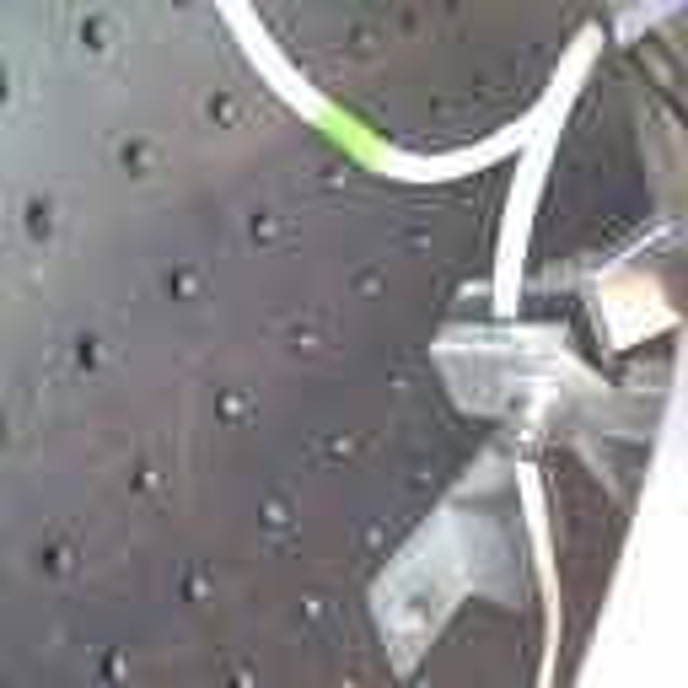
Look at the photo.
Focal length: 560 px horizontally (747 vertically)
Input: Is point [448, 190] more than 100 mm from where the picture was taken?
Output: yes
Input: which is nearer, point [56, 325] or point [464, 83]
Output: point [56, 325]
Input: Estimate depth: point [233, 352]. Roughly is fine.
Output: around 132 mm
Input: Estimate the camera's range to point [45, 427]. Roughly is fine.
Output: around 106 mm
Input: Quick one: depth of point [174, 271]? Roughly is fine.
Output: around 123 mm
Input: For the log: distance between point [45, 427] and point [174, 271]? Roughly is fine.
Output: around 39 mm
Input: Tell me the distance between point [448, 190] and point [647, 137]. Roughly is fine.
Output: around 553 mm
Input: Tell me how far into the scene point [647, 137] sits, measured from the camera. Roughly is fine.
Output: around 593 mm
